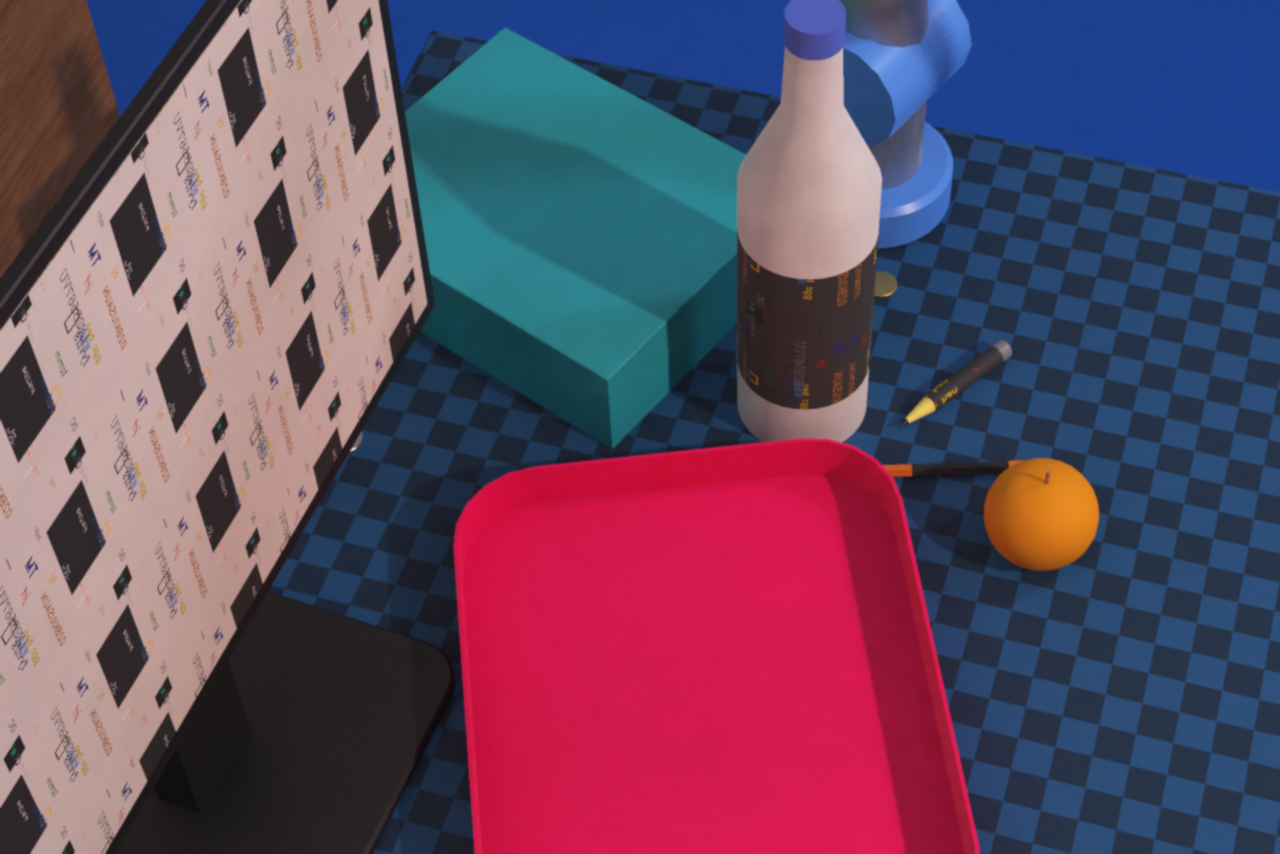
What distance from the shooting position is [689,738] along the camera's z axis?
47.67 inches

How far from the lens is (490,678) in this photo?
123.8cm

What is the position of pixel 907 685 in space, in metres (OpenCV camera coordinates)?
(0.143, 0.138, 1.226)

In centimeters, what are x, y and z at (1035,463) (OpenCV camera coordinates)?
(21.6, 2.0, 125.2)

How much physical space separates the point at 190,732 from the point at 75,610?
0.19 metres

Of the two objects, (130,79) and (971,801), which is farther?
(130,79)

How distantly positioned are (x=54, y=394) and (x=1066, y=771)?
57.1 centimetres

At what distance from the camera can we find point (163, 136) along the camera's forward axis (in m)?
0.93

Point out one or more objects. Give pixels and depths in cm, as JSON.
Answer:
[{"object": "pencil", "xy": [949, 468], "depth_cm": 131.0}, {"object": "bottle", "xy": [807, 247], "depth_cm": 119.3}]

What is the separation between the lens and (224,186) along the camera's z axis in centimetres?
99.4

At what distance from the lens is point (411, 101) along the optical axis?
152.2cm

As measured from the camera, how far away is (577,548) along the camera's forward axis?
1289mm

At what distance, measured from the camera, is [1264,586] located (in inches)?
49.66

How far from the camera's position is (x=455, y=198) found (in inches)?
54.19

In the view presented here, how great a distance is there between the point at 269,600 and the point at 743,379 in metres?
0.29

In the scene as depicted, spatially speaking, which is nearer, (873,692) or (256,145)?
(256,145)

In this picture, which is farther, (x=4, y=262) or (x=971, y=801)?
(x=4, y=262)

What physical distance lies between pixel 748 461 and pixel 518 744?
0.701ft
